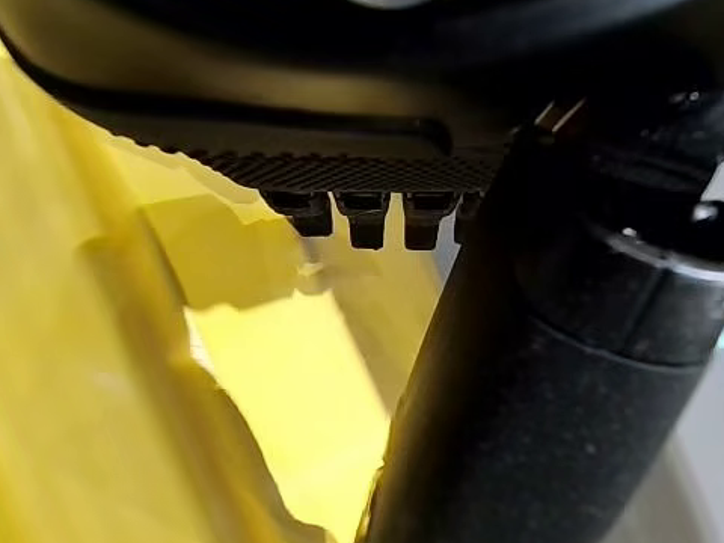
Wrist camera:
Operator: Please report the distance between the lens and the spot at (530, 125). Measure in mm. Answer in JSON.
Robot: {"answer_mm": 54}
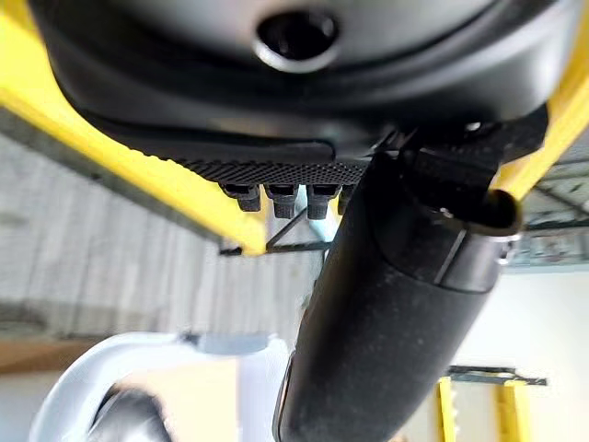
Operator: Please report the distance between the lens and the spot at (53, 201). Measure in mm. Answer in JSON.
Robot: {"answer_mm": 626}
